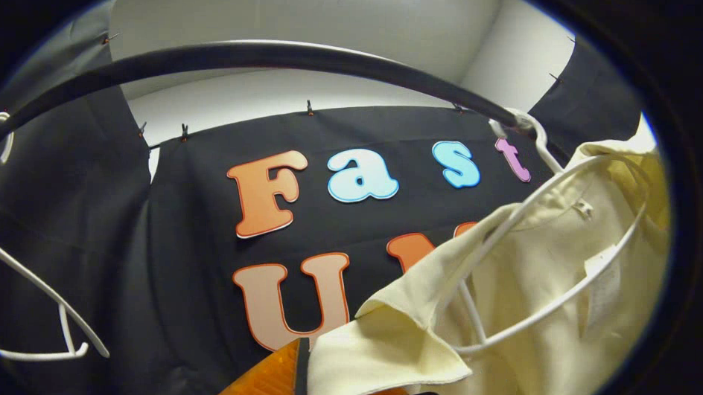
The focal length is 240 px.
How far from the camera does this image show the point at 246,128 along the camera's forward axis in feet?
2.962

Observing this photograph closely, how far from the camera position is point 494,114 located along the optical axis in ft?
0.583

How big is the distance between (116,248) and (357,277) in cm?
67.0

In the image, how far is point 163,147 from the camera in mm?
799

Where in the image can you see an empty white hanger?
(23, 269)

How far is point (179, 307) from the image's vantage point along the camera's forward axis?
464 mm

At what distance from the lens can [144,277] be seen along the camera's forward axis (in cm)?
45.1

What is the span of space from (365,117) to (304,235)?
0.662m

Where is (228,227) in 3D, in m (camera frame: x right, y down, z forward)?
(-0.354, 0.095, 0.621)

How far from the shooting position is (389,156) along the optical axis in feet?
2.722

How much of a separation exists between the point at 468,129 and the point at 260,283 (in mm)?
1028

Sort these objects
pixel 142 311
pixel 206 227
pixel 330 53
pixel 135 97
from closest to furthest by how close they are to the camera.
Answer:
pixel 330 53 → pixel 142 311 → pixel 206 227 → pixel 135 97

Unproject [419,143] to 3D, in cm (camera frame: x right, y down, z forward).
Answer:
(26.5, -23.9, 87.2)

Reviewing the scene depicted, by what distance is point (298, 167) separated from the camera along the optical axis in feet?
2.522

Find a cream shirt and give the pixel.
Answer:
(544, 364)

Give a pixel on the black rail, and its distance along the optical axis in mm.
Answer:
(253, 53), 91 mm

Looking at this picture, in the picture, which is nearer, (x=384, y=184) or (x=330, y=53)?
(x=330, y=53)

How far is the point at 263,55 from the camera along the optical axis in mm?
93

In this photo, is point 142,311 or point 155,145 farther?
point 155,145

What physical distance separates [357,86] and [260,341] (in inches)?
90.50
